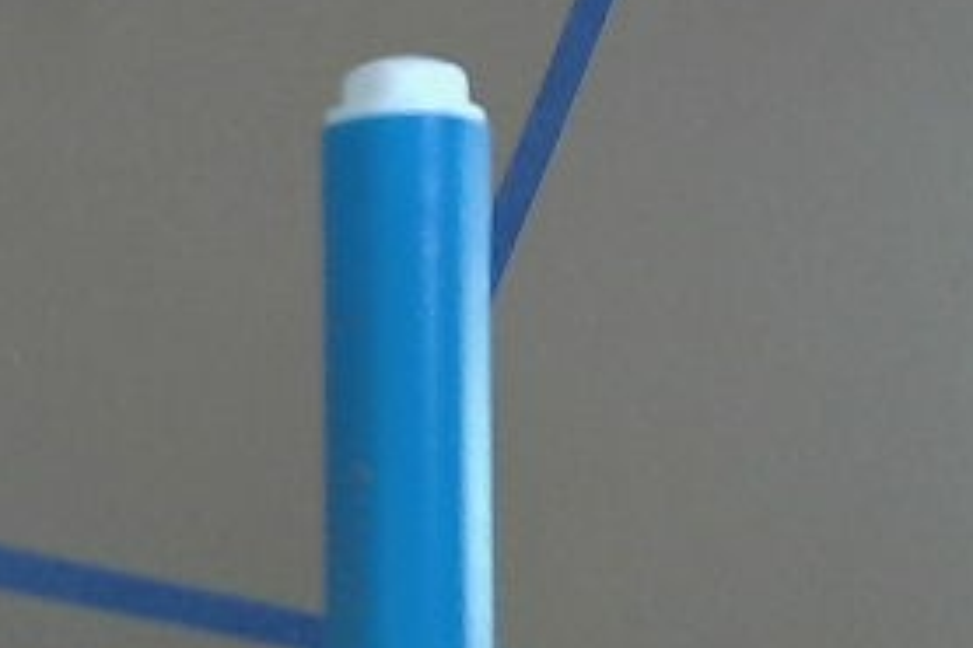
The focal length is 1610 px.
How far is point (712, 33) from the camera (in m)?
0.397
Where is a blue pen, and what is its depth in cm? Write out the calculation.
Pixel: (400, 145)
Edge pixels: (329, 579), (487, 577)
Apparent span = sqrt((487 - 329)^2 + (579 - 577)^2) = 158 px
Actual span ≈ 1.3 cm
Depth = focal length * actual span / apparent span = 1610 * 1.3 / 158 = 13.2 cm
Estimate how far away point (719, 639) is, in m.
0.444
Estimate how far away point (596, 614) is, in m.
0.426
